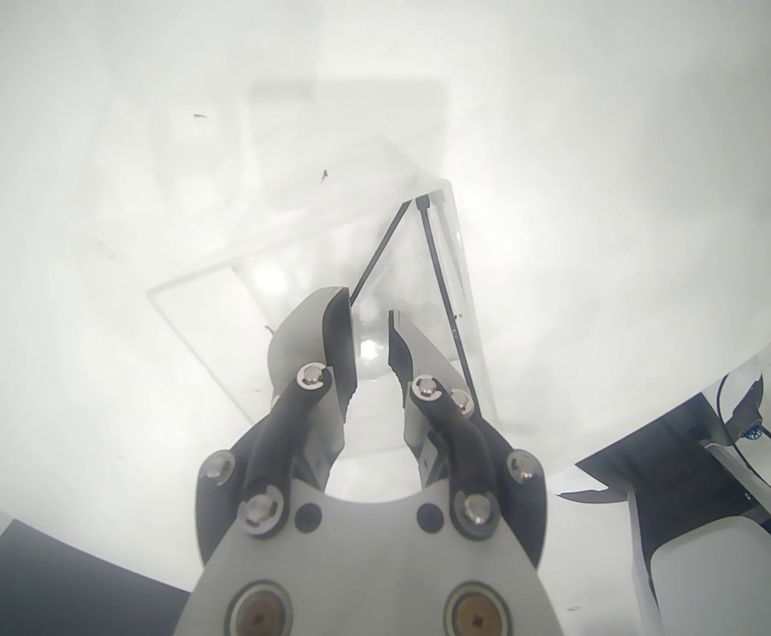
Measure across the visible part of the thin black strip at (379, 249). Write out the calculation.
Physical span ≈ 4.9 cm
Opposite edges: (350, 301), (407, 200)
Apparent span = √((407 - 350)² + (301 - 200)²) = 116 px
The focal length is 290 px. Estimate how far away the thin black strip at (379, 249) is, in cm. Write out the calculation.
Distance = focal length × physical span / apparent span = 290 × 4.9 / 116 = 12.2 cm
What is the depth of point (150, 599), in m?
0.357
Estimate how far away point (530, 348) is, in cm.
14.3
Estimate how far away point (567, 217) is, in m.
0.111
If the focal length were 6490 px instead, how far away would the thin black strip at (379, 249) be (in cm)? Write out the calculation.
Distance = focal length × physical span / apparent span = 6490 × 4.9 / 116 = 274.1 cm
